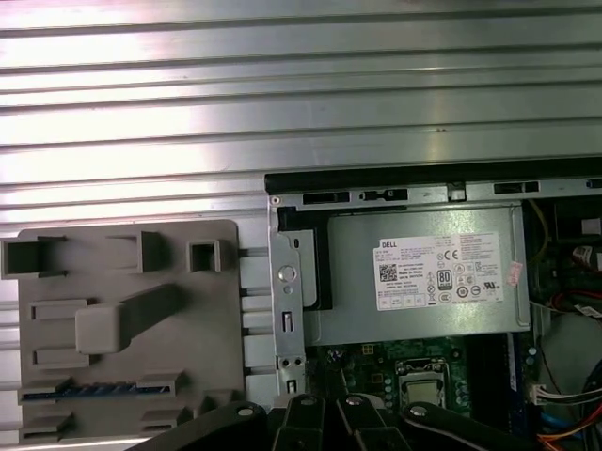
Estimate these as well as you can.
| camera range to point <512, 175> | 0.215 meters |
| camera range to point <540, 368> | 0.370 meters |
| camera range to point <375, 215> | 0.223 meters |
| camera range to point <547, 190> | 0.217 meters |
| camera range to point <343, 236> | 0.222 meters |
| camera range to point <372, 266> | 0.222 meters |
